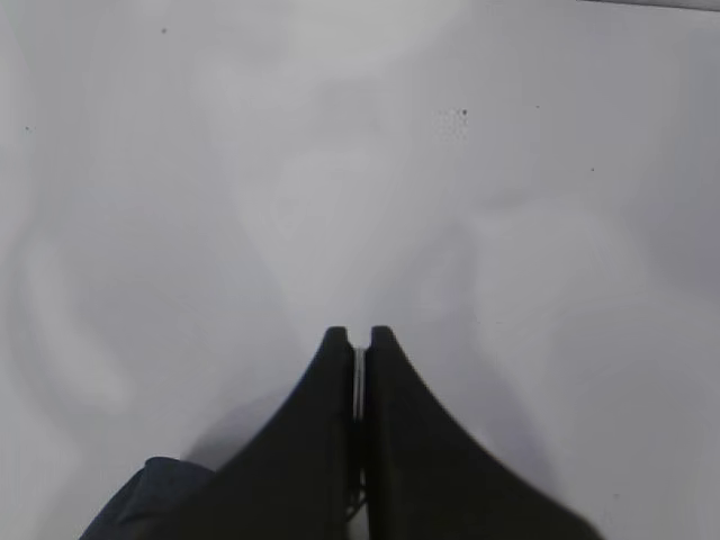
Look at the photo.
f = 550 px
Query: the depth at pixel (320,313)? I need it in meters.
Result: approximately 0.238 meters
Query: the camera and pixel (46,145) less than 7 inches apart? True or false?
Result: false
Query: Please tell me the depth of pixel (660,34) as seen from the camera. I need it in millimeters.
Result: approximately 246 millimeters
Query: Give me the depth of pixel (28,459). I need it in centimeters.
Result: approximately 24.5 centimeters
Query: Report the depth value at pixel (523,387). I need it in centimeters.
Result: approximately 21.9 centimeters
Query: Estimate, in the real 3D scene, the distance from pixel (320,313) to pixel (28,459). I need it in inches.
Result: approximately 5.7 inches
